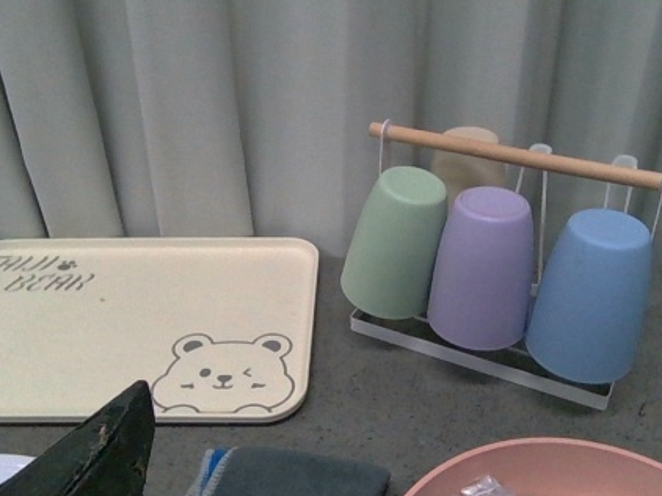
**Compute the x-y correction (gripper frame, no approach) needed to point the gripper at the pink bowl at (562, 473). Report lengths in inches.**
Go 4.2 inches right and 7.8 inches down.

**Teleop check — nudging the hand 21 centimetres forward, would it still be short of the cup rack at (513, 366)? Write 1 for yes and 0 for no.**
1

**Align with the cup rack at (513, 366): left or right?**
Pretty sure it's right.

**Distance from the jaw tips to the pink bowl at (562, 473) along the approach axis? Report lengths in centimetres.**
Roughly 15.6 centimetres ahead of the tips.

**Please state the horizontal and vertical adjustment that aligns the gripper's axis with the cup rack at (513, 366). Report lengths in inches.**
The gripper should go 5.0 inches right and 10.3 inches down.

